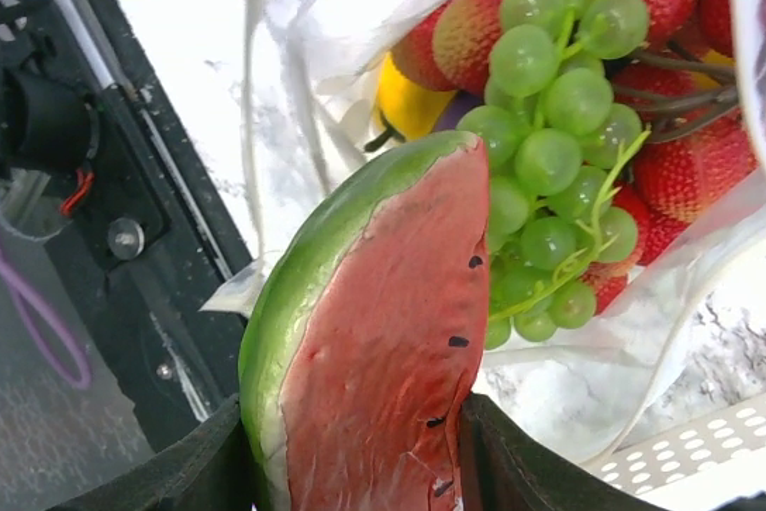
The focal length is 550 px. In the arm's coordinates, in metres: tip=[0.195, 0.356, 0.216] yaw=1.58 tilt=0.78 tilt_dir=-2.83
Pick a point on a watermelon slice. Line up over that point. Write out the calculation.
Watermelon slice: pixel (361, 355)
Going straight down, the gripper lands at: (369, 404)
Gap right in the image ≈ 0.010 m
Gap up in the image ≈ 0.020 m
Image right, in the arm's axes = (cos(yaw), sin(yaw)) = (cos(1.58), sin(1.58)) = (-0.009, 1.000)
Image up, in the arm's axes = (-sin(yaw), cos(yaw)) = (-1.000, -0.009)
Move = gap right × image right + gap up × image up = 0.010 × (-0.009, 1.000) + 0.020 × (-1.000, -0.009) = (-0.020, 0.010) m
New position = tip + move = (0.195, 0.356) + (-0.020, 0.010) = (0.175, 0.366) m
Length of the move = √((-0.020)² + 0.010²) = 0.022 m
Already lined up (within 0.02 m)? 0.022 ≥ 0.02, so no
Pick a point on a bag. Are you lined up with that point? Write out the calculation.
Bag: pixel (576, 390)
Going straight down, the gripper lands at: (369, 404)
Gap right in the image ≈ 0.060 m
Gap up in the image ≈ -0.042 m, after correcting for the viewing angle (in raw pixels, the point is above the landing spot)
Image right, in the arm's axes = (cos(yaw), sin(yaw)) = (cos(1.58), sin(1.58)) = (-0.009, 1.000)
Image up, in the arm's axes = (-sin(yaw), cos(yaw)) = (-1.000, -0.009)
Move = gap right × image right + gap up × image up = 0.060 × (-0.009, 1.000) + (-0.042) × (-1.000, -0.009) = (0.041, 0.060) m
New position = tip + move = (0.195, 0.356) + (0.041, 0.060) = (0.236, 0.416) m
Length of the move = √(0.041² + 0.060²) = 0.073 m
Lined up (within 0.02 m)? 0.073 ≥ 0.02, so no
